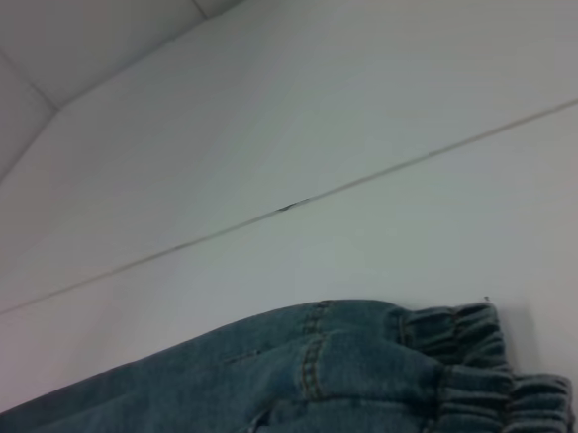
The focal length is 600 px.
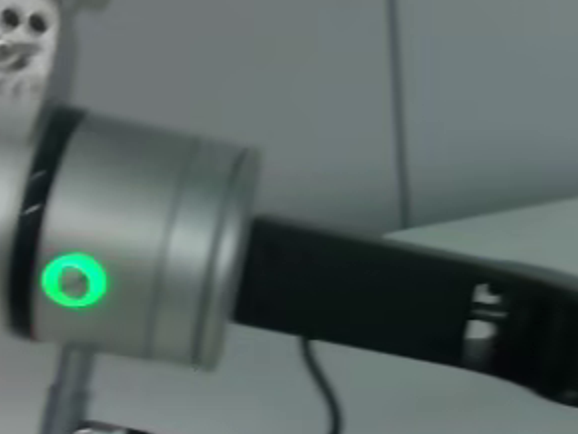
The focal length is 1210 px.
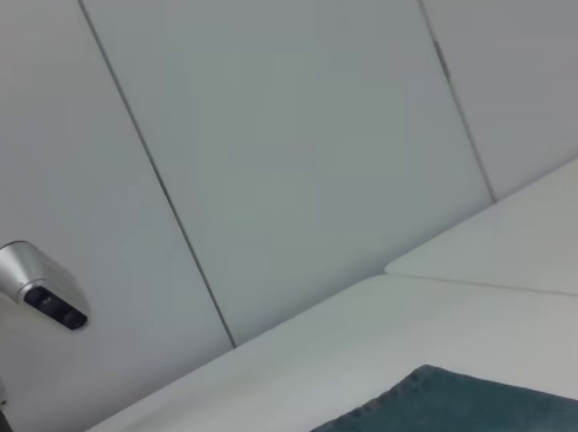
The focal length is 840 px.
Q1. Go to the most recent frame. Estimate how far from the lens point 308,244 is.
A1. 101.4 centimeters from the camera.

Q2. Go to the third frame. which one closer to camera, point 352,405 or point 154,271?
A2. Point 352,405 is closer to the camera.

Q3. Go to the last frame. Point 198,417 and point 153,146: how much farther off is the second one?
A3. Roughly 12.6 centimeters.

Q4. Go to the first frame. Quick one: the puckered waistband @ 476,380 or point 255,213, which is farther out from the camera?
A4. Point 255,213, it's more distant.

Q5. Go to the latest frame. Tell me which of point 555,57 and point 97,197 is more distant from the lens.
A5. point 555,57

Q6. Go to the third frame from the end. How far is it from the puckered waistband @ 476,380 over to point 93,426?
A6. Estimated: 26.7 centimeters.

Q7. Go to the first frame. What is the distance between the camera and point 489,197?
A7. The camera is 33.0 centimeters from point 489,197.

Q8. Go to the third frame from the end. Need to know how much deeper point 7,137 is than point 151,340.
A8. Close to 66.2 centimeters.

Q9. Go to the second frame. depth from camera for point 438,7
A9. That's 62.6 centimeters.

